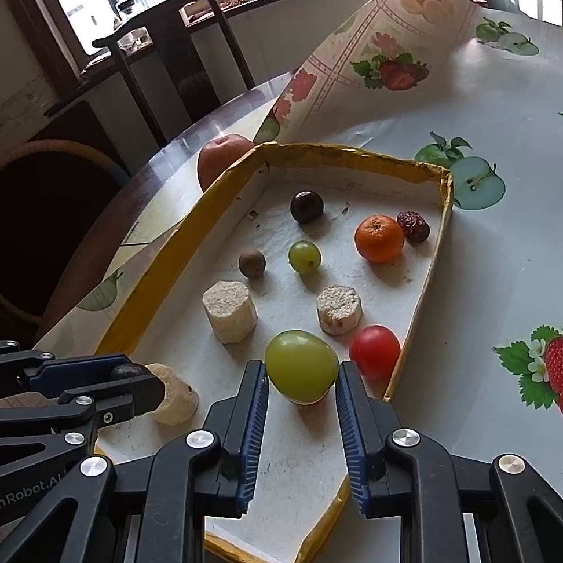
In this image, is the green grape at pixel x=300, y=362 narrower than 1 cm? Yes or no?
No.

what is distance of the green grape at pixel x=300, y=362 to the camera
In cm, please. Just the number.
11.1

